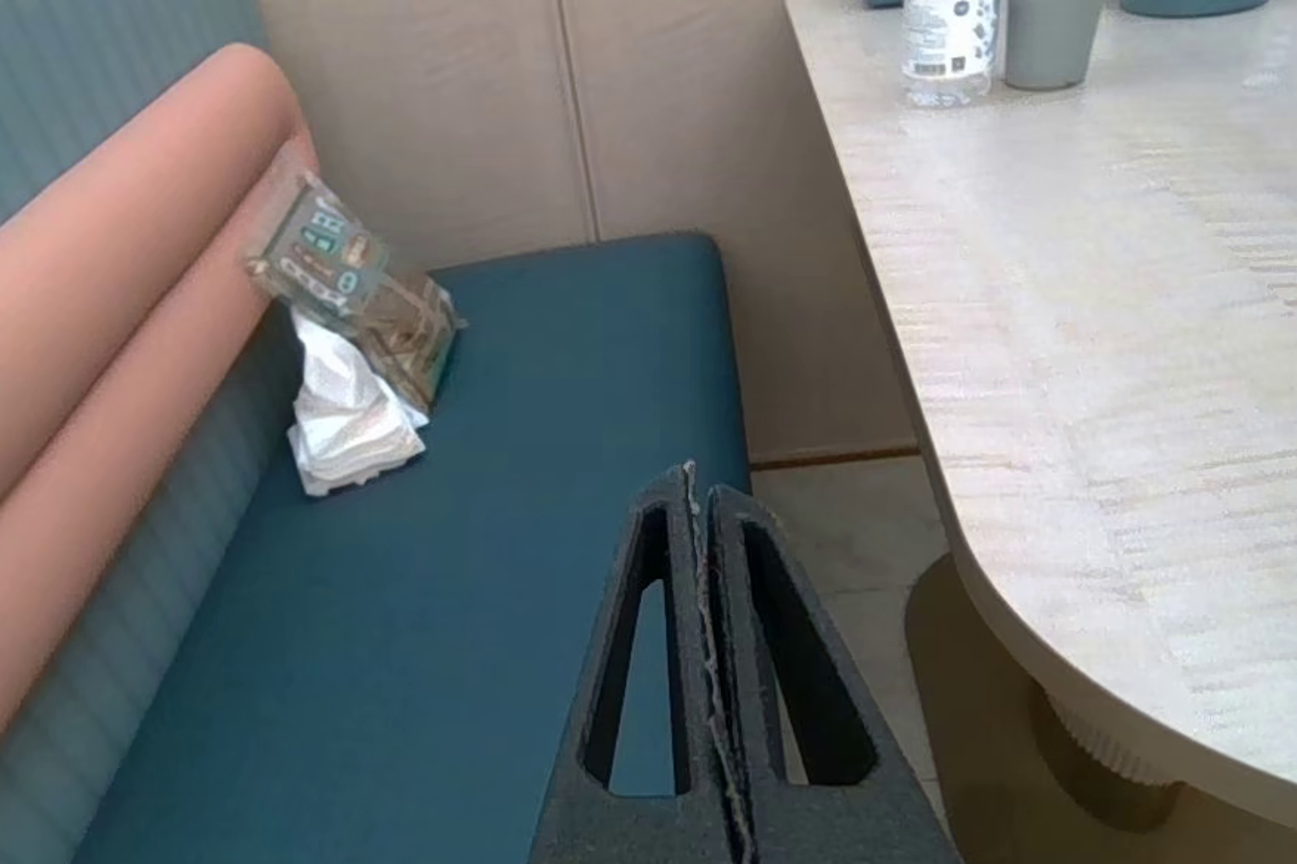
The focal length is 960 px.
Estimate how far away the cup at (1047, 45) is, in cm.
72.0
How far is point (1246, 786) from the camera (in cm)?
29.4
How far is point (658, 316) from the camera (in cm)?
123.4
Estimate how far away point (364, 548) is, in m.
0.963
